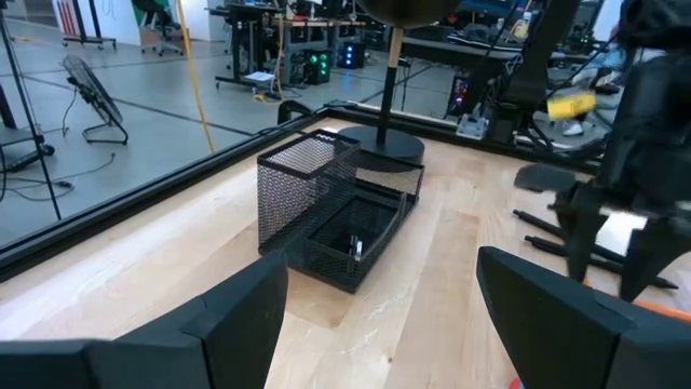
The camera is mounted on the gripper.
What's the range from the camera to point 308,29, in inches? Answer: Looks like 199.3 in.
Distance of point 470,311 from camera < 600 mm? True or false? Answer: True
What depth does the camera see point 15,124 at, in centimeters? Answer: Its depth is about 261.4 cm.
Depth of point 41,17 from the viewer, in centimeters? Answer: Point 41,17 sits about 541.2 cm away.
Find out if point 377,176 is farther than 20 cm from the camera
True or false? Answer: True
